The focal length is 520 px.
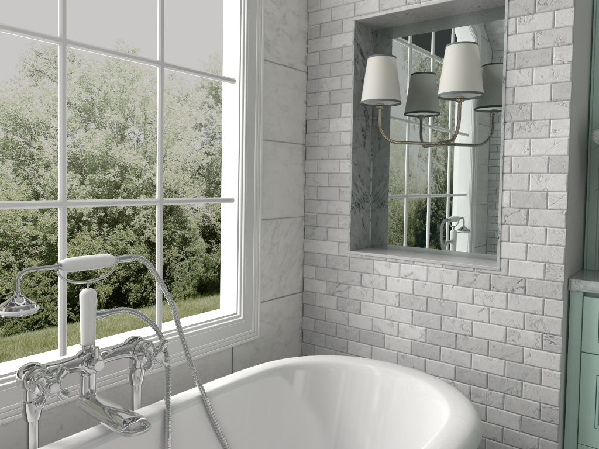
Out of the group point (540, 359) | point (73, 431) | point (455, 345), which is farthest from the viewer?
point (455, 345)

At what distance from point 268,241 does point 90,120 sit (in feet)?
18.4

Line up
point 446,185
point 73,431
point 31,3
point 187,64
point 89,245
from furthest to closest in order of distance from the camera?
point 187,64 → point 89,245 → point 31,3 → point 446,185 → point 73,431

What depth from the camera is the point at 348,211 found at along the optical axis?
8.13ft

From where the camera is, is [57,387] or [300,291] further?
[300,291]

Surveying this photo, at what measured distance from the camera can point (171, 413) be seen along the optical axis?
166 cm

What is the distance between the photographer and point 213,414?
1.77 m

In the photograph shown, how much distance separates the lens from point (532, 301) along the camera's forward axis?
1979 millimetres

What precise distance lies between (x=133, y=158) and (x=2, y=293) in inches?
99.3

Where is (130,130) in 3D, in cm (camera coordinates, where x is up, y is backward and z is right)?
(107, -765, -250)

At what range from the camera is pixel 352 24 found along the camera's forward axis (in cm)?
245

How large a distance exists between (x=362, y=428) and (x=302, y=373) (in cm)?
31

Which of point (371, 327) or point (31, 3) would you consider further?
point (31, 3)

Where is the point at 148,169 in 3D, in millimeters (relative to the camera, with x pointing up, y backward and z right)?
(503, -7930, -2305)

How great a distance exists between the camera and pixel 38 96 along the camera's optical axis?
6.58m

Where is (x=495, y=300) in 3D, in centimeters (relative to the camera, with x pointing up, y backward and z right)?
(-39, -206, 78)

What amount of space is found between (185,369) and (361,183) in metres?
1.17

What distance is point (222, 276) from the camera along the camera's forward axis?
2340 mm

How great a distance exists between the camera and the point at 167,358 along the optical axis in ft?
5.45

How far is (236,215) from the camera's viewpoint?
2279mm

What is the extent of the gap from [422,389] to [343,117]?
1270 millimetres

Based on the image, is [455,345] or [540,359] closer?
[540,359]

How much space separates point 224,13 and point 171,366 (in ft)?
4.97
